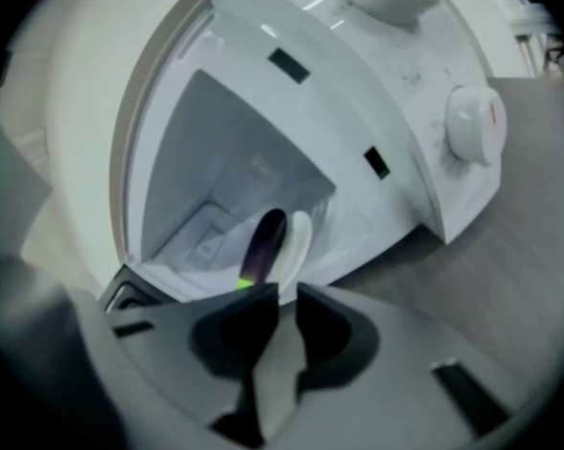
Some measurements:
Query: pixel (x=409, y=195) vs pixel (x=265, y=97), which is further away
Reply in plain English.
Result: Of pixel (x=409, y=195) and pixel (x=265, y=97), the one with the larger depth is pixel (x=409, y=195).
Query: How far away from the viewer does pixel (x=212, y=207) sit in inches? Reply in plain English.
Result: Pixel (x=212, y=207) appears at a camera distance of 14.4 inches.
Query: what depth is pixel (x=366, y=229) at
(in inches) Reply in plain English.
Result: The camera depth at pixel (x=366, y=229) is 4.4 inches.
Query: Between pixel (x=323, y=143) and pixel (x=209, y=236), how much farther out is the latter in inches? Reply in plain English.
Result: Pixel (x=209, y=236) is farther from the camera than pixel (x=323, y=143) by 10.5 inches.
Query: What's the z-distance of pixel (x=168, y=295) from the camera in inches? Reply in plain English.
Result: From the lens, pixel (x=168, y=295) is about 7.7 inches away.
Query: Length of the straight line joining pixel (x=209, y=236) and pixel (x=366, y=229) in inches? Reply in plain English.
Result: From pixel (x=209, y=236) to pixel (x=366, y=229) it is 13.4 inches.
